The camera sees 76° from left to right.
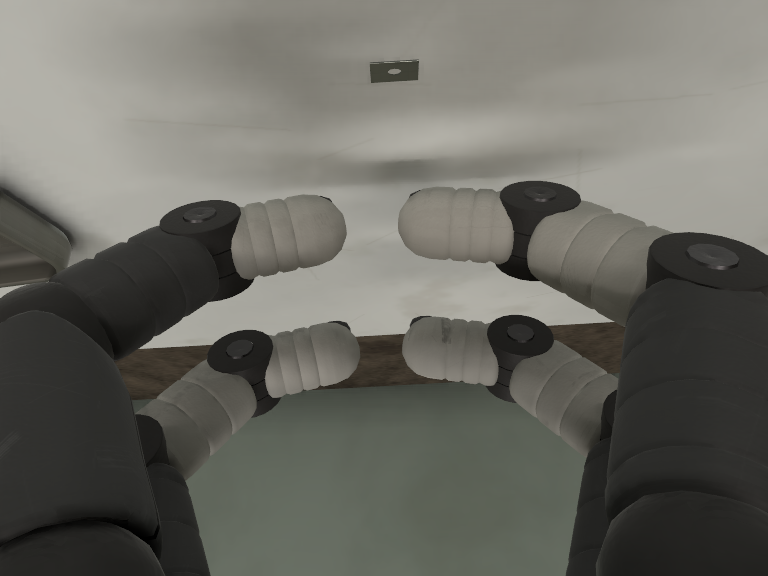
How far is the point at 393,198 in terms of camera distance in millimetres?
185

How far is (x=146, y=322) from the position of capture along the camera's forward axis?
0.280 feet

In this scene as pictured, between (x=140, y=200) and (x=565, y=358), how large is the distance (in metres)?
0.154

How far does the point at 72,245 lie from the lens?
0.671 feet

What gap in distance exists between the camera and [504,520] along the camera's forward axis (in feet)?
1.451

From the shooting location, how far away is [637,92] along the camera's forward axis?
14.2cm

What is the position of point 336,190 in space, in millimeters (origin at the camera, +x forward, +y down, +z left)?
(178, -36, 17)

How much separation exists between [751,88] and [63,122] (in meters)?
0.200

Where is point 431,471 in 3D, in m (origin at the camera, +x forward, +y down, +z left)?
(0.461, 0.173, -0.045)

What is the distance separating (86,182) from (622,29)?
0.557 feet

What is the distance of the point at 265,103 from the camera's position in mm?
139

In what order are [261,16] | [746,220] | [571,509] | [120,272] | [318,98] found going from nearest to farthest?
[120,272]
[261,16]
[318,98]
[746,220]
[571,509]

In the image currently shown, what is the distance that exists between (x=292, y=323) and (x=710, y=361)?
0.866 ft

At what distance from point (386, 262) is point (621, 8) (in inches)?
5.50

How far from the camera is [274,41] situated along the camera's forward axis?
0.121 metres

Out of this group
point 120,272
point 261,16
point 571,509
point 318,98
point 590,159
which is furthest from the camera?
point 571,509

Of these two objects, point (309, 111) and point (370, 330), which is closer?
point (309, 111)

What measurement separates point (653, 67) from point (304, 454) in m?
0.430

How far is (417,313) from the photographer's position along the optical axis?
0.297 m

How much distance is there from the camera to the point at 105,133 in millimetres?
146

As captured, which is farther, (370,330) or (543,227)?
(370,330)

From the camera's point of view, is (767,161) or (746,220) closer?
(767,161)

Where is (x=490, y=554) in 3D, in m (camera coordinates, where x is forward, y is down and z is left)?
(0.432, 0.235, -0.094)
